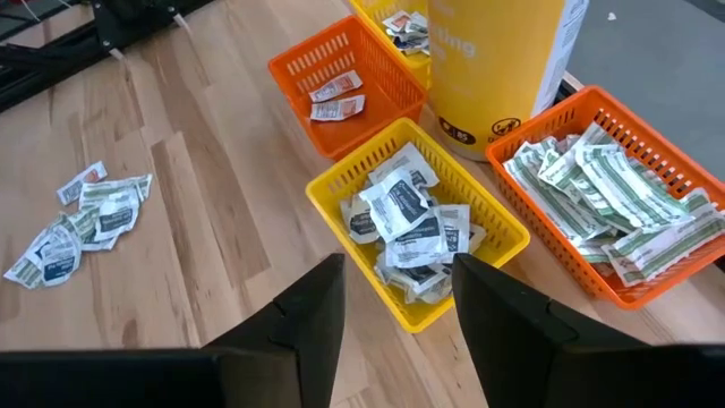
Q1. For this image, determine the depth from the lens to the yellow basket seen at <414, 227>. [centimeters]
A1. 30.1

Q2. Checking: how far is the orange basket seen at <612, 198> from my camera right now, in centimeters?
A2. 26.3

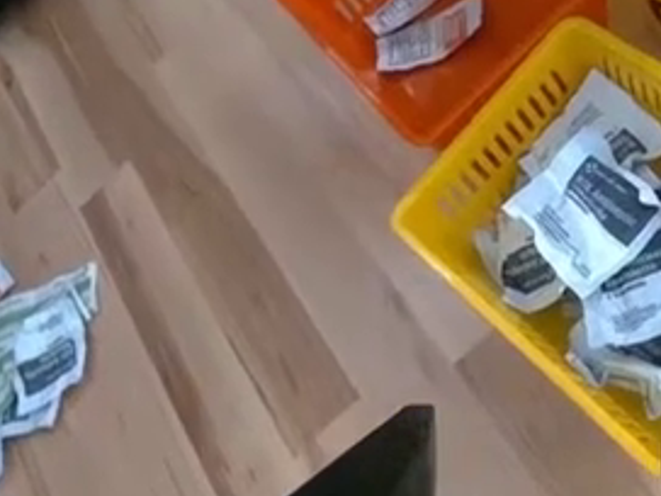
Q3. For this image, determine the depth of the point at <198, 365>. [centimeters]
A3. 42.9

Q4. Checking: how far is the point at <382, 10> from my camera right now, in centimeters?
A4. 43.9

